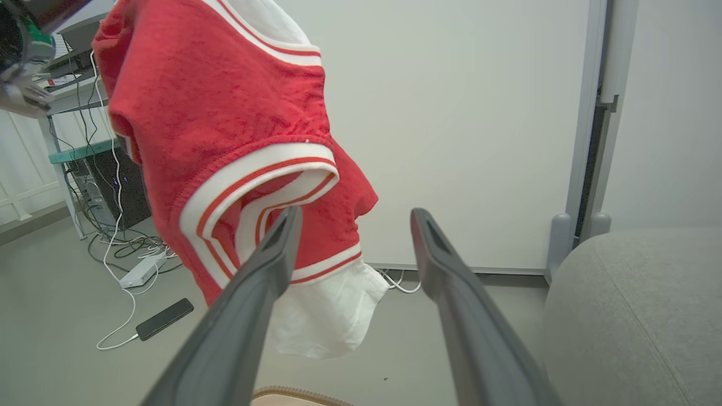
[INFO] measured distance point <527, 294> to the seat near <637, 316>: 0.534 meters.
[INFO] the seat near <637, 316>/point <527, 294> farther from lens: Point <527, 294>.
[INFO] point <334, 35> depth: 0.613 meters.
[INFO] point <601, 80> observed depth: 0.524 meters.
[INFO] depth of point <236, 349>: 0.060 meters.
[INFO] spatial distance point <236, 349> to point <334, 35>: 0.686 meters.
